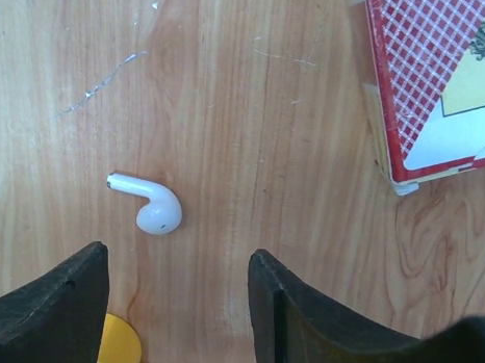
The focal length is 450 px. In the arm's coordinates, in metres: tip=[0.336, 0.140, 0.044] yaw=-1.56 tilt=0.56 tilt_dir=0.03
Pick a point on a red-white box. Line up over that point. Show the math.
Red-white box: pixel (479, 28)
Going straight down, the gripper lands at: (181, 227)
Error right in the image ≈ 0.091 m
Error up in the image ≈ 0.071 m
Image right, in the arm's axes = (cos(yaw), sin(yaw)) = (cos(-1.56), sin(-1.56)) = (0.011, -1.000)
Image up, in the arm's axes = (-sin(yaw), cos(yaw)) = (1.000, 0.011)
Move = error right × image right + error up × image up = 0.091 × (0.011, -1.000) + 0.071 × (1.000, 0.011) = (0.072, -0.090) m
New position = tip + move = (0.336, 0.140) + (0.072, -0.090) = (0.408, 0.050) m
Distance to move = √(0.072² + (-0.090)²) = 0.115 m
Lined up already (within 0.02 m)? 0.115 ≥ 0.02, so no
